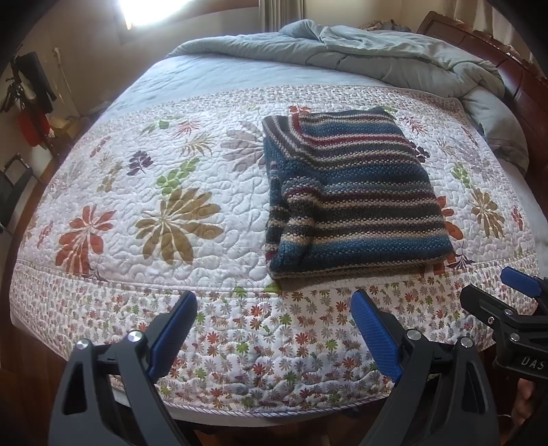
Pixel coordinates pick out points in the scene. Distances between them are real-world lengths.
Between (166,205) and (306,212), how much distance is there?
0.23 metres

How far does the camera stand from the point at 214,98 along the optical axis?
0.55m

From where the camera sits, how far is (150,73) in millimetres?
834

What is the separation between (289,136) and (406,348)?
0.29m

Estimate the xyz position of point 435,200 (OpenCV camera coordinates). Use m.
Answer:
(0.224, -0.046, 0.226)

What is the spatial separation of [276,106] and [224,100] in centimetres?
17.9

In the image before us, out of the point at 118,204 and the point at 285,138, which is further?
the point at 118,204

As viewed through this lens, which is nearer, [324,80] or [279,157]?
[279,157]

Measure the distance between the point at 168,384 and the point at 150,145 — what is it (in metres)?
0.48

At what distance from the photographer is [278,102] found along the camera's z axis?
19.48 inches

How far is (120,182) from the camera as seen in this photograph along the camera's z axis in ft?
1.13

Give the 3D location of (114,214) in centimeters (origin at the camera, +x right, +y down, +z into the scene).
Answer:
(-28.8, -3.3, 30.1)

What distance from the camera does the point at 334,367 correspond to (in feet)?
0.64

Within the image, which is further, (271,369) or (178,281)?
(178,281)

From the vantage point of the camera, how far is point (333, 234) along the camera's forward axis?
0.772ft

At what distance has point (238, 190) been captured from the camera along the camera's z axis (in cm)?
32.1

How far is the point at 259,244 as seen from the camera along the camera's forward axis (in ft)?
0.91
